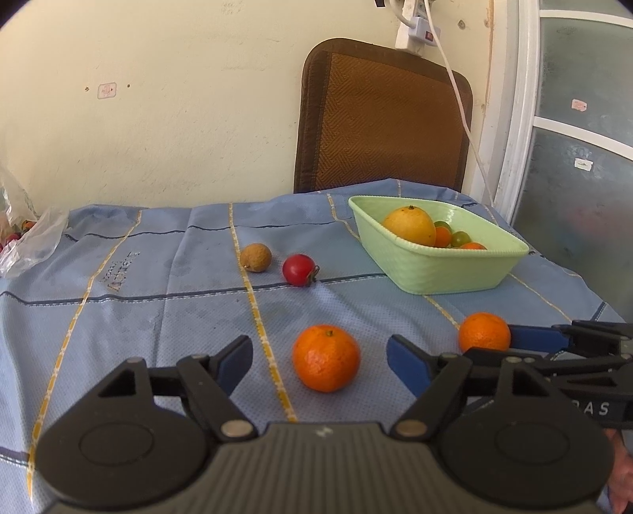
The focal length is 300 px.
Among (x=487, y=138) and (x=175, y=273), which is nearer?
(x=175, y=273)

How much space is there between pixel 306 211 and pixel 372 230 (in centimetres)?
18.3

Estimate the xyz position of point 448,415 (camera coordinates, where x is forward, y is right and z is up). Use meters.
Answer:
(0.066, 0.033, -0.037)

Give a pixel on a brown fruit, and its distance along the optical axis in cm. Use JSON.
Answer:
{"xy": [255, 257], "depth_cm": 26.1}

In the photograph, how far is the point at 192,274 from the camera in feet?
0.840

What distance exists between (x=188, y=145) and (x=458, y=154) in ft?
1.741

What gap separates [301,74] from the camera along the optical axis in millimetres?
395

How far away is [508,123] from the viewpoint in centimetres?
51.4

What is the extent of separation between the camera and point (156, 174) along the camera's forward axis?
1.304 feet

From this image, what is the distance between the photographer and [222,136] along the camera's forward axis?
0.409 m

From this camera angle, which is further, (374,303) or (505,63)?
(505,63)

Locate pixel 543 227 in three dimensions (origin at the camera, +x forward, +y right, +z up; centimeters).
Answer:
(48.3, 45.5, 9.2)

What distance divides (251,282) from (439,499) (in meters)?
0.235

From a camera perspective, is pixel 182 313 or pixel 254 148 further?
pixel 254 148

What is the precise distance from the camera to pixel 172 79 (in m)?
0.332

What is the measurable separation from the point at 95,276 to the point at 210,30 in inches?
15.12

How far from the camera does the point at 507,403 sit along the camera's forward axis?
0.199ft

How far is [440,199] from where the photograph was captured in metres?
0.566

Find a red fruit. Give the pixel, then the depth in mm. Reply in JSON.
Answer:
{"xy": [299, 270], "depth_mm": 246}
